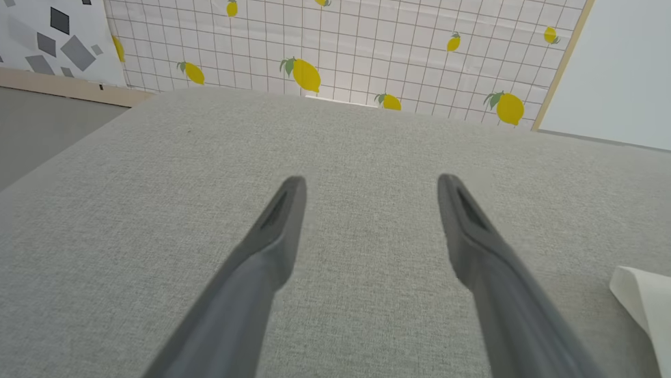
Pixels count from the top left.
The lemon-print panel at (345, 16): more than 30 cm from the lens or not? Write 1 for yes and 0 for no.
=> 1
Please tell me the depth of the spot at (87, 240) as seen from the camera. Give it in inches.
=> 9.5 in
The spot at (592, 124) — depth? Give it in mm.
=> 1027 mm
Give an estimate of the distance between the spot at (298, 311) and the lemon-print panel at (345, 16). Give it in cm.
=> 80.0 cm
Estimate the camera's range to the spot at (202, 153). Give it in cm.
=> 32.7 cm
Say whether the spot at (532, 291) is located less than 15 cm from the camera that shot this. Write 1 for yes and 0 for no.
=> 1
